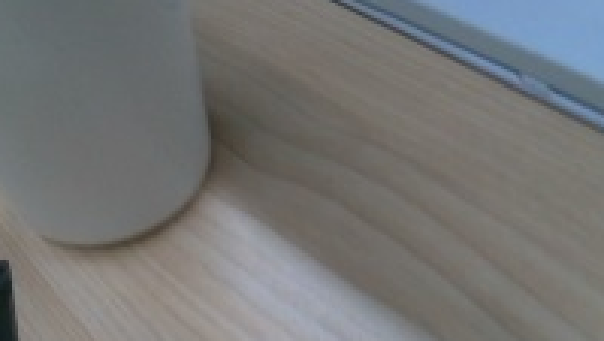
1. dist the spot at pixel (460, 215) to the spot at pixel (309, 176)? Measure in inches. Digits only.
1.8
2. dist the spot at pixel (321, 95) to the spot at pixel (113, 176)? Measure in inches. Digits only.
3.3
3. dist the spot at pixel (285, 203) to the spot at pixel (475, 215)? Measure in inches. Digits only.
2.1
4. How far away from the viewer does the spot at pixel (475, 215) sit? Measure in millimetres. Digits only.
189
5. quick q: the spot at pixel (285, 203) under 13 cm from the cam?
no
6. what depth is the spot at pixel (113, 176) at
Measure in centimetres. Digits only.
17.0
